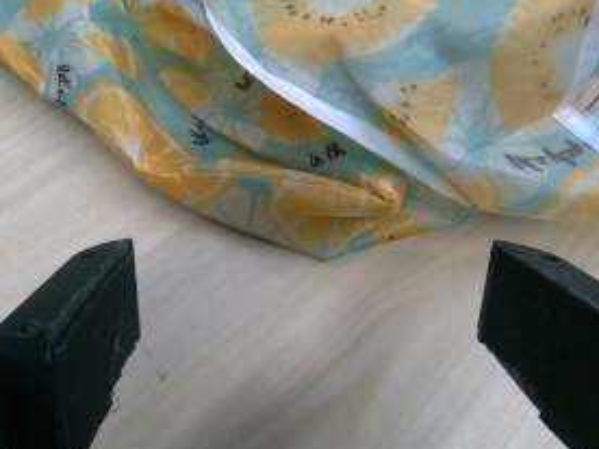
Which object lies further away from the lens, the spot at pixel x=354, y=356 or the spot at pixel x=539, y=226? It would be the spot at pixel x=539, y=226.
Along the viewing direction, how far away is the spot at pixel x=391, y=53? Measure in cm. Somewhere near 13.9 cm.
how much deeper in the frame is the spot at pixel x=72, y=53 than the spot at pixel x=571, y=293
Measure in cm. Estimated 8.3 cm.
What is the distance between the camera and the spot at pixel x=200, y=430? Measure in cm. It's roughly 13.5 cm from the lens.
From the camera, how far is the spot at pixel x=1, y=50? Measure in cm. The depth is 16.7 cm.
